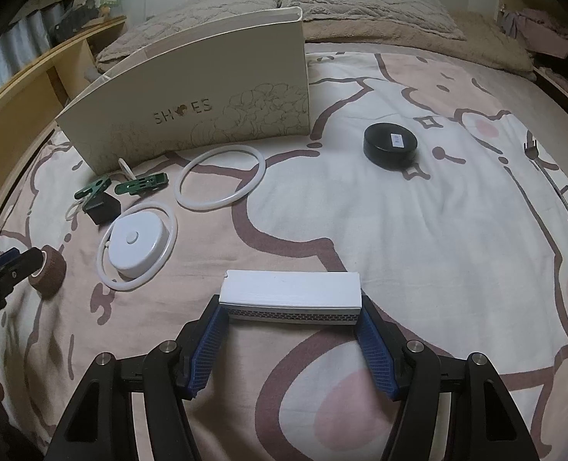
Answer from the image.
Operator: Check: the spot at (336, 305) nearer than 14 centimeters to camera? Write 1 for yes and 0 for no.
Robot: 1
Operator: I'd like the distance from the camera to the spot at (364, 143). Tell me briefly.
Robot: The spot at (364, 143) lies at roughly 18.6 centimeters from the camera.
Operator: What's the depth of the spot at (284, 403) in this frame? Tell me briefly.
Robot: Looking through the camera, the spot at (284, 403) is about 8.9 centimeters away.
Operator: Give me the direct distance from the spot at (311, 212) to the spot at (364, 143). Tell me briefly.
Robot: distance from the spot at (311, 212) to the spot at (364, 143) is roughly 8.6 centimeters
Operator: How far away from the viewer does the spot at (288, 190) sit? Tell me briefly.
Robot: The estimated depth of the spot at (288, 190) from the camera is 17.0 centimeters.
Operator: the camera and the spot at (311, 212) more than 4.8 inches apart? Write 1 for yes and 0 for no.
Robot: 1
